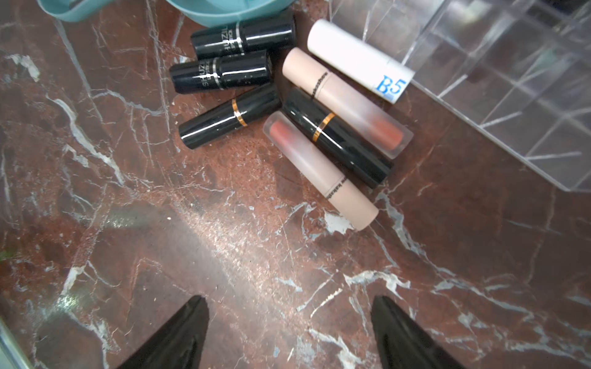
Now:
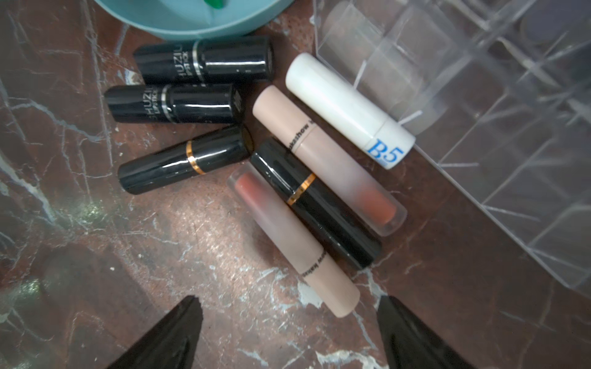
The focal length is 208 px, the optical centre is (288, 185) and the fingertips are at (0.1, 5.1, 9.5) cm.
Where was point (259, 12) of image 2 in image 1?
out of view
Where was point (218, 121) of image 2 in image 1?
[254, 81]
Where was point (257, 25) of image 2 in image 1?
[282, 6]
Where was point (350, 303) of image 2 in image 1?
[368, 216]
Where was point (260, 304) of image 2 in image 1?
[293, 235]
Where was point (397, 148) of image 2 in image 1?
[401, 80]
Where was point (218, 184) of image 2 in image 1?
[255, 137]
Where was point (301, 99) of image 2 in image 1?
[320, 57]
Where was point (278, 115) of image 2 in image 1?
[302, 69]
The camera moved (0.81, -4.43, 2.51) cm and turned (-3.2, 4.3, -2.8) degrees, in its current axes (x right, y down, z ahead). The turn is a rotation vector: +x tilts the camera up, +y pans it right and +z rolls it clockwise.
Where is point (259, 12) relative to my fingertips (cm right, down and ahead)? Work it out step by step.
Same point in image 1: out of view, so can't triangulate
Depth by eye ≈ 10.5 cm
Right of the camera ≈ -1.5 cm
Down from the camera ≈ -8.2 cm
From the fingertips = (right, down, depth) − fingertips = (-1.5, -8.2, 10.5) − (0.1, 5.1, 9.5) = (-1.6, -13.3, 1.0) cm
Between the fingers? no
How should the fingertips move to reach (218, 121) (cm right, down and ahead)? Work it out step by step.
Same point in image 1: (254, 81)
Lens distortion: small, but non-square pixels can throw off triangulation
Depth by eye ≈ 11.6 cm
Right of the camera ≈ -3.9 cm
Down from the camera ≈ -3.4 cm
From the fingertips = (right, down, depth) − fingertips = (-3.9, -3.4, 11.6) − (0.1, 5.1, 9.5) = (-4.0, -8.5, 2.1) cm
Between the fingers? no
